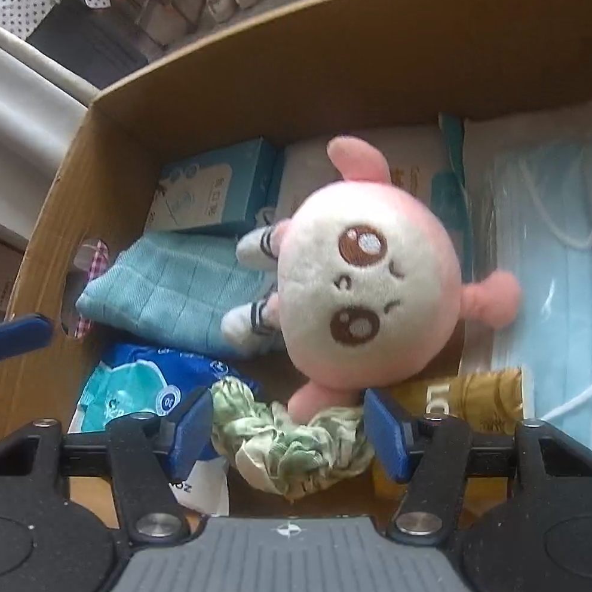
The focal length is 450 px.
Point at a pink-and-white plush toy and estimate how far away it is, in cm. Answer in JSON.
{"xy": [370, 295], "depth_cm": 17.2}
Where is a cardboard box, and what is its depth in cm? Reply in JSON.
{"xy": [487, 36], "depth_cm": 18.9}
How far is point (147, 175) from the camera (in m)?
0.352
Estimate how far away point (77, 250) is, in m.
0.298
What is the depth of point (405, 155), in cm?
26.0
